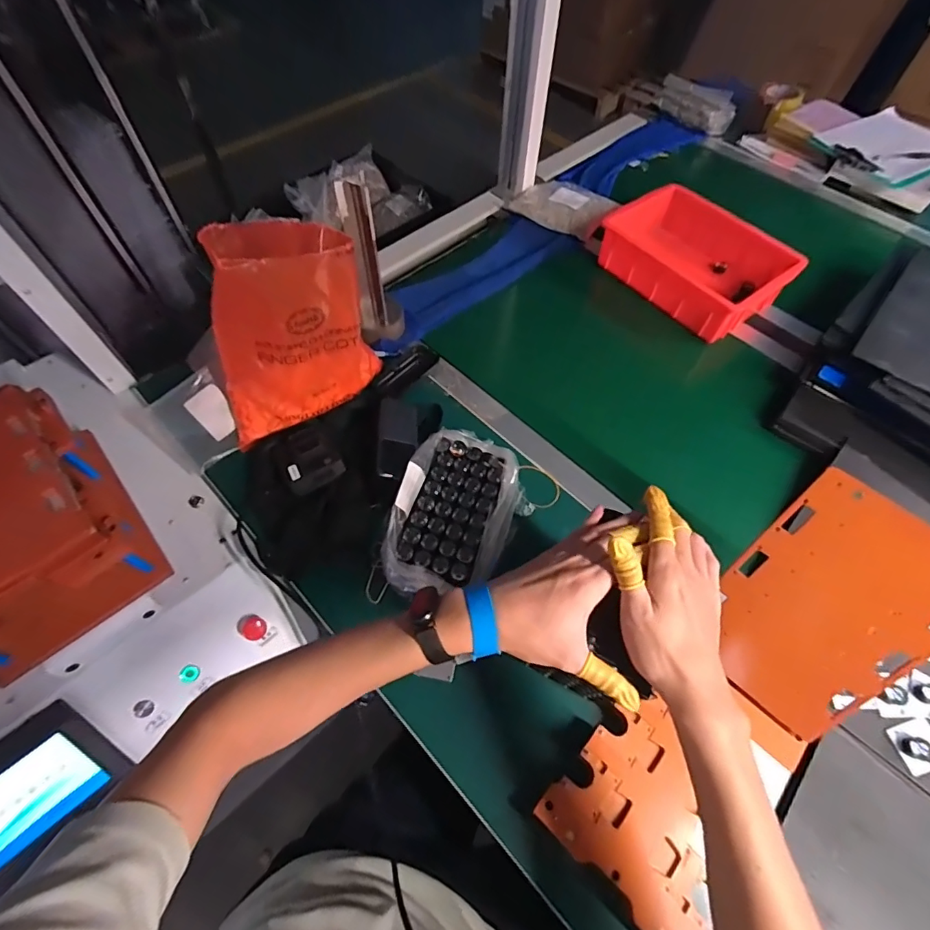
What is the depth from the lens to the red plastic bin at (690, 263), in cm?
87.3
